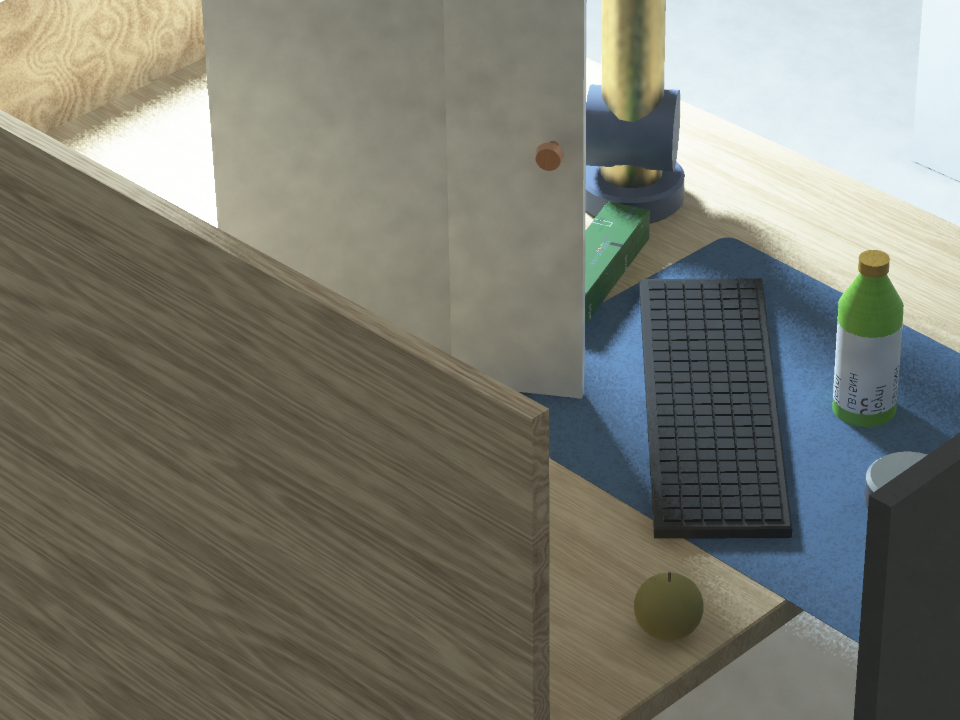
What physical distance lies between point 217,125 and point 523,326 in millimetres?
367

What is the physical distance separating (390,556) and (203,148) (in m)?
1.011

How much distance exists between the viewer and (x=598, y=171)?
3469 millimetres

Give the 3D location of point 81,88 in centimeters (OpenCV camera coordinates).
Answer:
(-46.0, -31.3, 364.0)

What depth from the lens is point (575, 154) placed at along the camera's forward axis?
300.6cm

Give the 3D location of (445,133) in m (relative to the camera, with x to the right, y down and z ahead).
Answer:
(-0.033, -0.218, 3.033)

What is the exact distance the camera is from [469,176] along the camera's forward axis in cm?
304.5

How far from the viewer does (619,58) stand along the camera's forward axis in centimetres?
335.0

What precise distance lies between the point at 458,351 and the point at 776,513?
385mm

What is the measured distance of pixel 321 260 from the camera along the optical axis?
10.218ft

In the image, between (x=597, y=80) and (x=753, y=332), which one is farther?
(x=597, y=80)

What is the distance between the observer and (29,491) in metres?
3.114

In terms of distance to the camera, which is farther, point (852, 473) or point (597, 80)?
point (597, 80)

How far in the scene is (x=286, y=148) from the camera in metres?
3.042

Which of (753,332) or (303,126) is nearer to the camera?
(303,126)

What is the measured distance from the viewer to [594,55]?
5.125 metres

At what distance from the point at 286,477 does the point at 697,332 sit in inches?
24.68
